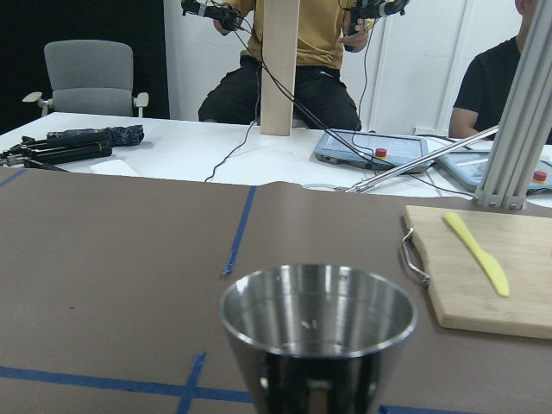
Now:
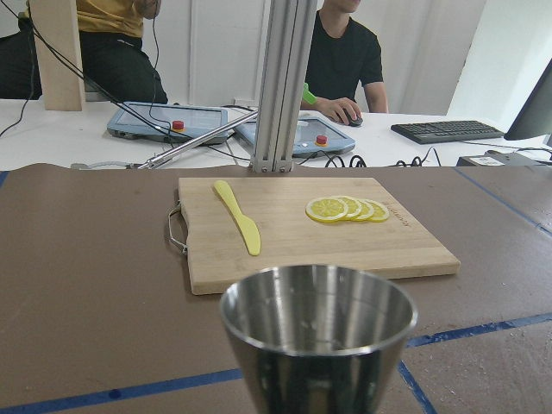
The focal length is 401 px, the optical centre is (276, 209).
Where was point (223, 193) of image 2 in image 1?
[457, 226]
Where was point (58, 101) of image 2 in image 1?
[271, 126]
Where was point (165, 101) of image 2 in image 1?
[359, 128]
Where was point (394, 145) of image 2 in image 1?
out of view
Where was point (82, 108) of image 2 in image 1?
[290, 133]
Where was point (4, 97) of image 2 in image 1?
[227, 121]
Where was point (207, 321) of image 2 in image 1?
[460, 356]
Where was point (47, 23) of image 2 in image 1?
[274, 59]
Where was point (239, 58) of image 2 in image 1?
[425, 86]
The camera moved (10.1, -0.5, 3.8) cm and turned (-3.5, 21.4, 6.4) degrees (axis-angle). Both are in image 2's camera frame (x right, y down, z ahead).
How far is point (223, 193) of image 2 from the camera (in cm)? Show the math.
Match in image 1: (457, 226)
Lens distortion: small
Without the rotation = (457, 226) rotated by (3.5, -21.4, -6.4) degrees = (296, 190)
Disparity in x = 296 − 223 = 73 px
Pixels from centre = 296 − 276 = 20 px
Depth = (focal length × move right − pixels from centre × move ahead) ÷ disparity = (401 × 10.1 − 20 × 3.8) ÷ 73 = (4050.1 − 76) ÷ 73 = 3974.1 ÷ 73 = 54.4 cm
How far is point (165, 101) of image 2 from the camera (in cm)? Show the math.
Match in image 1: (359, 128)
Lens distortion: small
Without the rotation = (359, 128) rotated by (3.5, -21.4, -6.4) degrees = (197, 102)
Disparity in x = 197 − 165 = 32 px
Pixels from centre = 197 − 276 = -79 px
Depth = (focal length × move right − pixels from centre × move ahead) ÷ disparity = (401 × 10.1 − (-79) × 3.8) ÷ 32 = (4050.1 − (-300.2)) ÷ 32 = 4350.3 ÷ 32 = 135.9 cm
